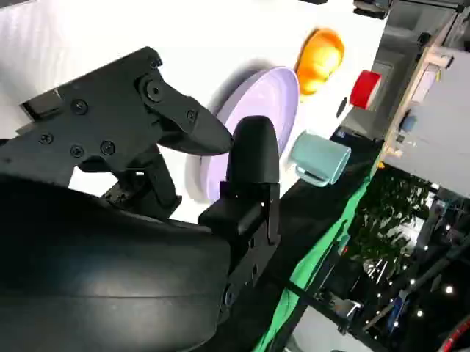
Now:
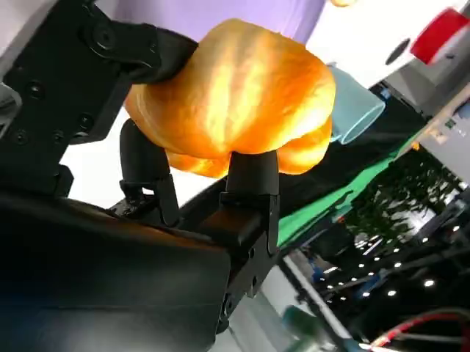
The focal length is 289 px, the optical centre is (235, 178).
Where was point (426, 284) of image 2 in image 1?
[447, 291]
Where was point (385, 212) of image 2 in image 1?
[380, 232]
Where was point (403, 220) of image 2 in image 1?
[398, 234]
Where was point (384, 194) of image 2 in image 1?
[372, 216]
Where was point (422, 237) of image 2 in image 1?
[423, 245]
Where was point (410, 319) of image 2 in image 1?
[449, 335]
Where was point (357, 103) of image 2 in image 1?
[333, 155]
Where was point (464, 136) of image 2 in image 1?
[415, 145]
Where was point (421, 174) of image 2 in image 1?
[395, 187]
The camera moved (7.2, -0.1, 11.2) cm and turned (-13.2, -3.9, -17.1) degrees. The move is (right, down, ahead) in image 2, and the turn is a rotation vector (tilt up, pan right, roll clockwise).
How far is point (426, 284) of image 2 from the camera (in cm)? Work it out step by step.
Same point in image 1: (447, 291)
Lens distortion: small
With the camera's turn undone = (447, 291) rotated by (13.2, 3.9, 17.1) degrees = (427, 280)
Shift in y = 280 − 284 = -4 px, too small to triangulate
Estimated depth ≈ 420.8 cm
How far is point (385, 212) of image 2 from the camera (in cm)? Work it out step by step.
Same point in image 1: (380, 232)
Lens distortion: small
With the camera's turn undone = (380, 232) rotated by (13.2, 3.9, 17.1) degrees = (387, 210)
Shift in x = 387 − 385 = 2 px, too small to triangulate
Estimated depth ≈ 382.8 cm
